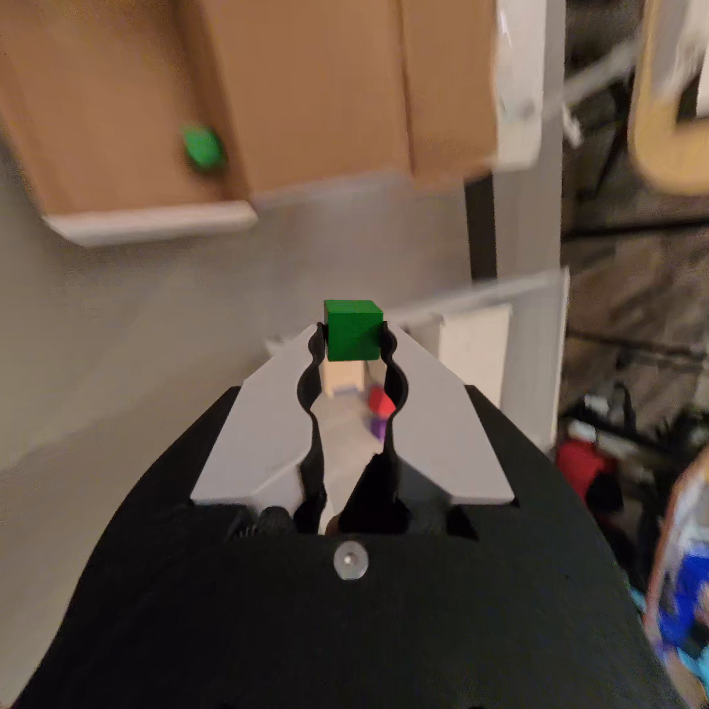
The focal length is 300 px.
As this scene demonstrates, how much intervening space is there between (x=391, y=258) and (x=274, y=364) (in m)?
0.249

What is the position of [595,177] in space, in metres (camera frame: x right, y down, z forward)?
(1.357, -0.999, 1.678)

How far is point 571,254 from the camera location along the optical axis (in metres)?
1.753

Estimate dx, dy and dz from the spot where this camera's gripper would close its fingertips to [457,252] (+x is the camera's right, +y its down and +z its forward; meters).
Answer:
(0.123, -0.108, 0.205)

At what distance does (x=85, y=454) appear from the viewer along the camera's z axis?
0.230 m

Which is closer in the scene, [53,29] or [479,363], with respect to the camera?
[53,29]

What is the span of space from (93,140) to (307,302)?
17.8 centimetres

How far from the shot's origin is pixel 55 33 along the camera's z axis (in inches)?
6.86

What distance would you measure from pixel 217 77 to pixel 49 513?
329mm

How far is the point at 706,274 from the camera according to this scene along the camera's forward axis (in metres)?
2.866

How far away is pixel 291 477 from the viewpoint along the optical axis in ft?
0.221

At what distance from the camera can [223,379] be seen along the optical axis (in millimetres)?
266

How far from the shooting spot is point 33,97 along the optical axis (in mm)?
176

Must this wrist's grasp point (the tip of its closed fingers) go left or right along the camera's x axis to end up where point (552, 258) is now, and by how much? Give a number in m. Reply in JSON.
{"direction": "right", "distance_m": 0.297}

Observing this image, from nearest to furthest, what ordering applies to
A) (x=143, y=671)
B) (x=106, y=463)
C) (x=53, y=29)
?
1. (x=143, y=671)
2. (x=53, y=29)
3. (x=106, y=463)

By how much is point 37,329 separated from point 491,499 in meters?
0.283

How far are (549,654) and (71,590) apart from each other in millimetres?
370

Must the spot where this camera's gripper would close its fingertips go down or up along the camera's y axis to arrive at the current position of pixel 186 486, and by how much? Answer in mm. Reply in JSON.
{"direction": "down", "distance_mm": 43}

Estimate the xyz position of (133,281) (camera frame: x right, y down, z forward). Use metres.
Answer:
(-0.163, -0.054, 0.219)

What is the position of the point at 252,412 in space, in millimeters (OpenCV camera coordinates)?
(-29, 16, 83)

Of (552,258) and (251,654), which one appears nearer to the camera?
(251,654)

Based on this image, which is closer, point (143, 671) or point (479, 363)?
point (143, 671)

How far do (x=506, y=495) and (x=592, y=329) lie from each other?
260.7 cm

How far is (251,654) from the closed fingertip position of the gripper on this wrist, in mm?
126

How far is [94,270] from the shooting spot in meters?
0.207

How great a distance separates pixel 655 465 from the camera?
184.8cm

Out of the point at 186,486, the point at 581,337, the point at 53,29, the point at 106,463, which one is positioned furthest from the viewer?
the point at 581,337
